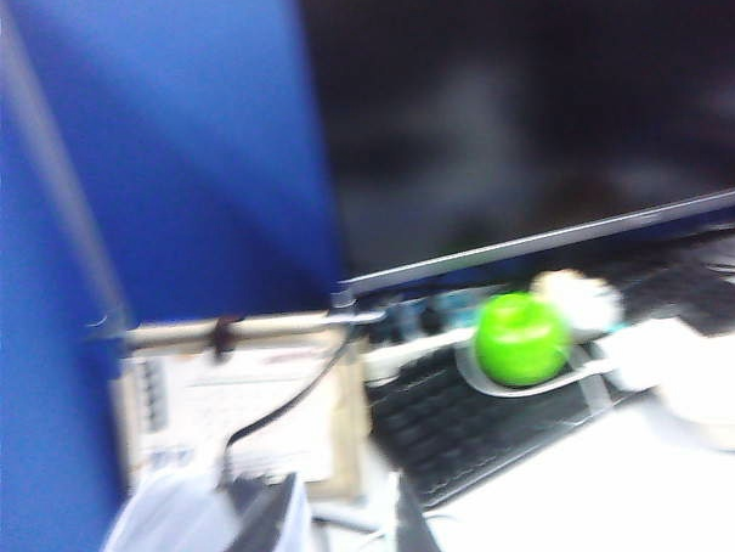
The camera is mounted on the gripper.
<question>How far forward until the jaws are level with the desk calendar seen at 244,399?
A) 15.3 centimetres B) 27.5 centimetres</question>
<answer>B</answer>
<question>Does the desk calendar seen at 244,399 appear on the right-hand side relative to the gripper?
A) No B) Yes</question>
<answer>A</answer>
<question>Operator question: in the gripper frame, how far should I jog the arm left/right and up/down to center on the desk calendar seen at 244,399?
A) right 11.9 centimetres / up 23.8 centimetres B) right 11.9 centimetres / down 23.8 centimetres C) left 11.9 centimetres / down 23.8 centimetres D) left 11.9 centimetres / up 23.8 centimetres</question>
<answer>C</answer>
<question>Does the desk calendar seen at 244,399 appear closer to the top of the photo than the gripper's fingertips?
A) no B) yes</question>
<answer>B</answer>
